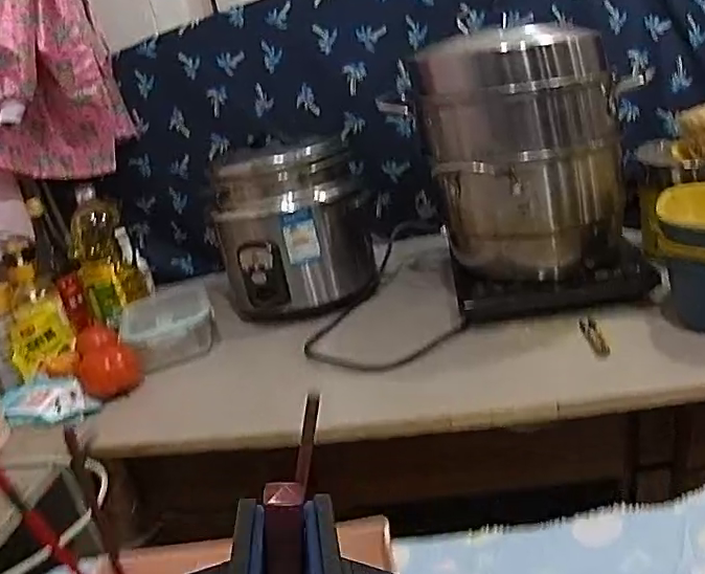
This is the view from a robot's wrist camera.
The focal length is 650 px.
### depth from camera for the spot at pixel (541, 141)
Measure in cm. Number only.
76.6

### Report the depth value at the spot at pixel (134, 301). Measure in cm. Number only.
110.1

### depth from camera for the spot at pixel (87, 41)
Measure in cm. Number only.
107.8

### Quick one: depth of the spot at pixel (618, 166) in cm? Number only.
81.3

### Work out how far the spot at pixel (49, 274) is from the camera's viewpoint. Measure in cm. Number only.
108.6

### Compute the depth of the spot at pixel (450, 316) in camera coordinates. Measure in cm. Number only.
91.1

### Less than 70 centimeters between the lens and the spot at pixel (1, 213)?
no

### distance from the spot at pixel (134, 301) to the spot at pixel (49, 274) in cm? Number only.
17.0

